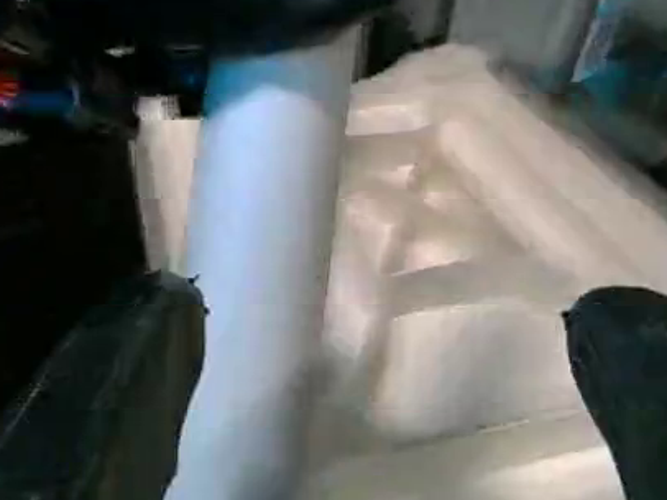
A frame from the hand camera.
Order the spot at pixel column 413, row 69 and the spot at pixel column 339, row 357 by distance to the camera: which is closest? The spot at pixel column 339, row 357
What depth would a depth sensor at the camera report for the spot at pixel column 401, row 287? 372 millimetres
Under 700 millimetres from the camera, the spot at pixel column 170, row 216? Yes
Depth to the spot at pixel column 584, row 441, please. 305 millimetres
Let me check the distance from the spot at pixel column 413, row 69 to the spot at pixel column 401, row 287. 351 millimetres
